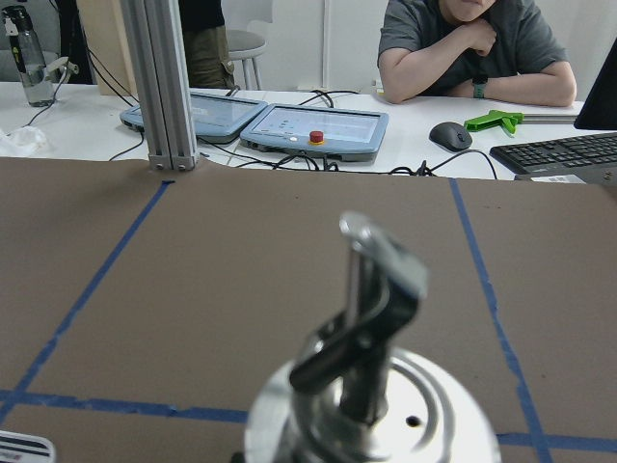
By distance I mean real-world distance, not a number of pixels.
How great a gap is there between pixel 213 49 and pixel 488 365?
1.485 meters

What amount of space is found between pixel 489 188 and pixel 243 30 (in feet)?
5.831

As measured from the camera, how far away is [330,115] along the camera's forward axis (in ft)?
3.427

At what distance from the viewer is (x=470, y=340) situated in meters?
0.394

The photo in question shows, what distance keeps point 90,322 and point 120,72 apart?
3.275 feet

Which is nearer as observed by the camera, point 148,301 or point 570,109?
point 148,301

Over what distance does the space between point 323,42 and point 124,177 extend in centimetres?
194.1

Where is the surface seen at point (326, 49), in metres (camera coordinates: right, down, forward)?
(0.088, -0.946, 2.338)

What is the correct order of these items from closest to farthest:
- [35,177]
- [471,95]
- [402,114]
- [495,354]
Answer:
1. [495,354]
2. [35,177]
3. [402,114]
4. [471,95]

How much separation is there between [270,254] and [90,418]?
9.13 inches

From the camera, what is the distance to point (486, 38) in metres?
1.181

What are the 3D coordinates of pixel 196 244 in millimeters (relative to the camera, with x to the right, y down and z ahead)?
(-128, 16, 505)

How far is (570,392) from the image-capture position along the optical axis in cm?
35.2

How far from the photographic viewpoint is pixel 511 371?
367 mm

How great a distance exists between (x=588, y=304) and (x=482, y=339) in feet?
0.413

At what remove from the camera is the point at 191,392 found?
348mm

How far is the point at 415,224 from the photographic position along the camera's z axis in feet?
1.787

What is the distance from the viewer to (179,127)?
0.602 metres

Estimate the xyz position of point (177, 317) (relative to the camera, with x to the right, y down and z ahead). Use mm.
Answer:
(-122, 81, 413)

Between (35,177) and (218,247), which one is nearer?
(218,247)

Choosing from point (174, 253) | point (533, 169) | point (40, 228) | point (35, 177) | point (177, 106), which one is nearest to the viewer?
point (174, 253)

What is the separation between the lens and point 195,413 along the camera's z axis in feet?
1.093

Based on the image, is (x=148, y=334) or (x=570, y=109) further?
(x=570, y=109)
